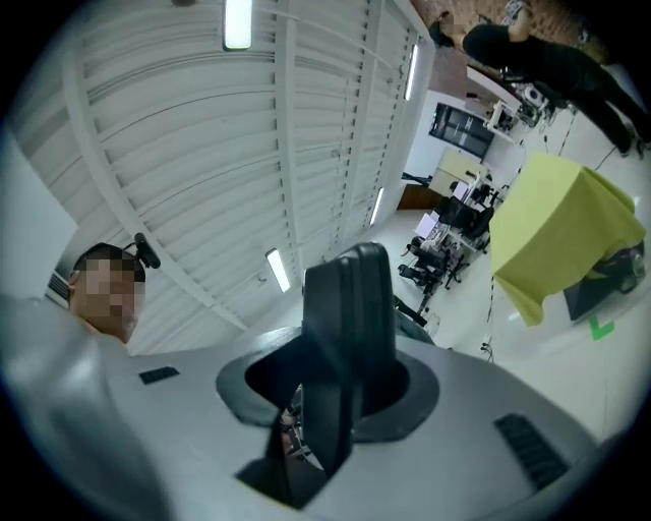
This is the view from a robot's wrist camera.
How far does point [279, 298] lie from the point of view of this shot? The distance from the camera to point [279, 298] is 367.6 cm.
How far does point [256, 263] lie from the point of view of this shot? The distance from the camera to point [256, 263] is 254.0 cm.
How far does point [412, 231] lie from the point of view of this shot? The distance from the camera to point [412, 231] is 549.7 cm.
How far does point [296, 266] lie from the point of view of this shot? The distance from the camera to point [296, 266] is 343.6 cm.
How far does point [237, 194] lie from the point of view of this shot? The distance from the camera to point [237, 194] is 160.5 cm.
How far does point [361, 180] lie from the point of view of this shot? The distance from the camera to point [361, 180] is 352.7 cm.
